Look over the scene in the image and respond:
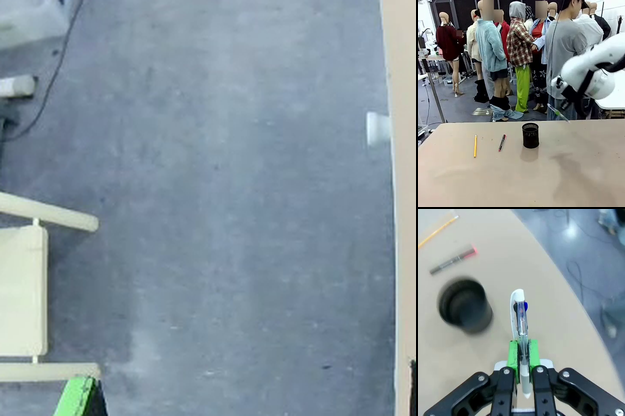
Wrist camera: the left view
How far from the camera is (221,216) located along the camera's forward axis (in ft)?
4.395

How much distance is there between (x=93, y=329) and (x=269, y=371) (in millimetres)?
449

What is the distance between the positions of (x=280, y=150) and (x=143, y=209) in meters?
0.367

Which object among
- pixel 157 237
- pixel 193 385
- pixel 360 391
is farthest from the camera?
pixel 157 237

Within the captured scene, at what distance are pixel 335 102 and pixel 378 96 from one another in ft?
0.342

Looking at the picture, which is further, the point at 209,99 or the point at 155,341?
the point at 209,99

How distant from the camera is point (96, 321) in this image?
4.477 ft

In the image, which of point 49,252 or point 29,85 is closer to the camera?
point 49,252

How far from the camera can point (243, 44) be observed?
1450 mm

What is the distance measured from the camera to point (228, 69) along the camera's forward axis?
4.727 feet

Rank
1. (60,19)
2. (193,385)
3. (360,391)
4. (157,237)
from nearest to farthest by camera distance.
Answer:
(360,391) < (193,385) < (157,237) < (60,19)

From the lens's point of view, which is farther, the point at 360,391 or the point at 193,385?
the point at 193,385

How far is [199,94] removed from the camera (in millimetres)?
1444

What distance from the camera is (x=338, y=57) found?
1366 mm

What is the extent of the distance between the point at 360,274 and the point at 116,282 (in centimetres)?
58.4

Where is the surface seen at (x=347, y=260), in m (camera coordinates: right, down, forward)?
(0.311, 0.116, 1.232)

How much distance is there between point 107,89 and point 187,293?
0.611 meters

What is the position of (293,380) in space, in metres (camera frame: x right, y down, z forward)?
(0.186, 0.380, 1.198)

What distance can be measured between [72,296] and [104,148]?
0.396 m

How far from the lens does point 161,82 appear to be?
1.486m

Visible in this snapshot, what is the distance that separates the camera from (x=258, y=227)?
1309mm

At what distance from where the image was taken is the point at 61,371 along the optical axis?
1.231m

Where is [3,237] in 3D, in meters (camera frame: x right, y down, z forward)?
(-0.483, 0.066, 1.283)
